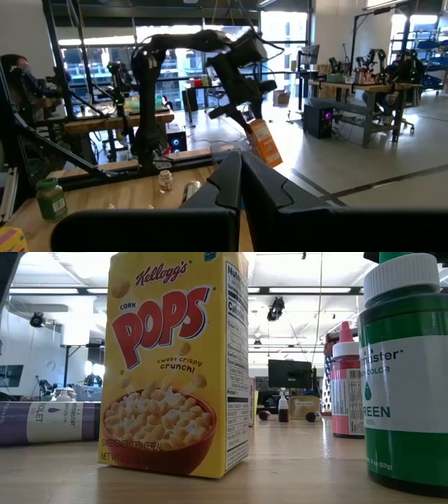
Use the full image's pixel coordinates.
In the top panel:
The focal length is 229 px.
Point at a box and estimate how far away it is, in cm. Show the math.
Pixel: (264, 142)
Opposite edges: (252, 149), (273, 139)
Size in the image = √((273 − 252)² + (149 − 139)²) = 23 px
Real size ≈ 5.9 cm
Distance from the camera = focal length × real size ÷ size in the image = 229 × 5.9 ÷ 23 = 58.7 cm
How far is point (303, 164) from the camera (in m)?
2.708
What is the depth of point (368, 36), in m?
3.561
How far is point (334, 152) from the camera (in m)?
2.970
